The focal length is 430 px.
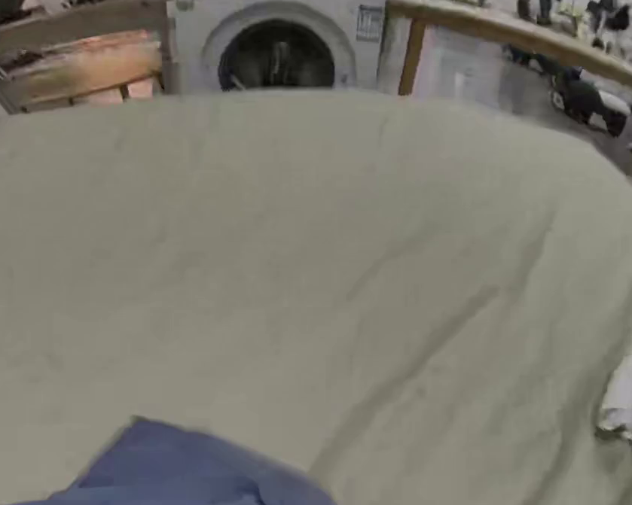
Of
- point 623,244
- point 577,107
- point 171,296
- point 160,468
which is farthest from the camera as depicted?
point 577,107

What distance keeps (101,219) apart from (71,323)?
143 mm

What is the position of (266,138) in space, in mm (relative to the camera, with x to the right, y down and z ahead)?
(-64, -155, 568)

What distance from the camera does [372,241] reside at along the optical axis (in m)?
0.396

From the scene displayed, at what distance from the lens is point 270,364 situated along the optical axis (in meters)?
0.278

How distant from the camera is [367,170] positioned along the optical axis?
1.682 feet

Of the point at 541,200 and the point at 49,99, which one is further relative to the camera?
the point at 49,99

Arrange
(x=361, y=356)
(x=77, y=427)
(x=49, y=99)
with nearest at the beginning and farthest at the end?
(x=77, y=427), (x=361, y=356), (x=49, y=99)

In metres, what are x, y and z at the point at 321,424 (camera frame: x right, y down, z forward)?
(0.004, 0.104, 0.246)

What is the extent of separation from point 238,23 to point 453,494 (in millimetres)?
1288

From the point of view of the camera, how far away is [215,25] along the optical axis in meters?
1.155

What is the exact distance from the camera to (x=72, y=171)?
48.9 cm

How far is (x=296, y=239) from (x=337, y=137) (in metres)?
0.253

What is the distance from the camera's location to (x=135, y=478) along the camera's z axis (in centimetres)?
19.7

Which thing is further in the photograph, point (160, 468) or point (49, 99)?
point (49, 99)

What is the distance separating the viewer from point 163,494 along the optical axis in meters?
0.171

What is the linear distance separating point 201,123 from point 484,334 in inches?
19.16

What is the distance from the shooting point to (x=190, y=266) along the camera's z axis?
1.153 ft

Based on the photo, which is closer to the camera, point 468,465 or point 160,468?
point 160,468

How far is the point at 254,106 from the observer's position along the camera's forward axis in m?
0.681

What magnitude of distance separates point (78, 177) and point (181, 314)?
0.954 feet

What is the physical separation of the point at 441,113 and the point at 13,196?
0.682 m

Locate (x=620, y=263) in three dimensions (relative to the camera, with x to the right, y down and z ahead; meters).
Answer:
(0.361, -0.008, 0.434)
